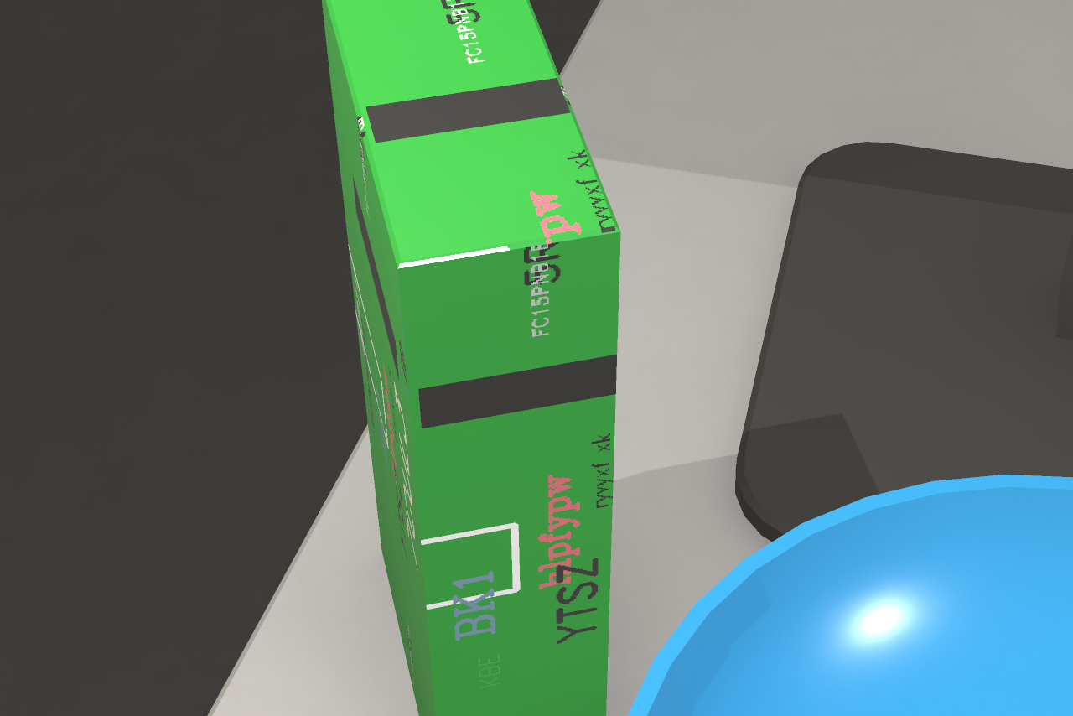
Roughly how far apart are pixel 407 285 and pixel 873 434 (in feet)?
0.774

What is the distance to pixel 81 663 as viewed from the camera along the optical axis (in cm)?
140.9

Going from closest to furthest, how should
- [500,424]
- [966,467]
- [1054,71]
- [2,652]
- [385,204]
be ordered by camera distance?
[385,204] < [500,424] < [966,467] < [1054,71] < [2,652]

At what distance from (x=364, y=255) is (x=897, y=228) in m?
0.245

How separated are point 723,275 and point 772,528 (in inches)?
4.18

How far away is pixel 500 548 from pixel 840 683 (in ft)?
0.244

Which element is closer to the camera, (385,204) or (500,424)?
(385,204)

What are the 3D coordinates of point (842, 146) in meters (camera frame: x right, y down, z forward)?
(0.099, -0.068, 0.610)

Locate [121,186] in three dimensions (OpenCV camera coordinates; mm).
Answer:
(-392, -162, 1787)

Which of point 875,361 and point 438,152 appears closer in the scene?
point 438,152

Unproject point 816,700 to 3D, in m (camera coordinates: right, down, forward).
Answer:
(0.050, 0.061, 0.339)

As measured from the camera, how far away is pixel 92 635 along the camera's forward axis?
4.681 feet

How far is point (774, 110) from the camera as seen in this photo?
63.9 cm

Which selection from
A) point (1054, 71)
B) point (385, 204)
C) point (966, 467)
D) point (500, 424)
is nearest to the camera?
point (385, 204)

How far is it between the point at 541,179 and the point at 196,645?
1.144m

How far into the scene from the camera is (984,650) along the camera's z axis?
0.348 meters

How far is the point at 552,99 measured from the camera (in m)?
0.347

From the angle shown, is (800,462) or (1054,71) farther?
(1054,71)

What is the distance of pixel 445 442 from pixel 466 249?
0.153 ft

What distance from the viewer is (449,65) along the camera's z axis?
0.354 metres

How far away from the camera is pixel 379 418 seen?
427 mm

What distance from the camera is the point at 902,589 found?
0.347 meters

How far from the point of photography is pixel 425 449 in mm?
351
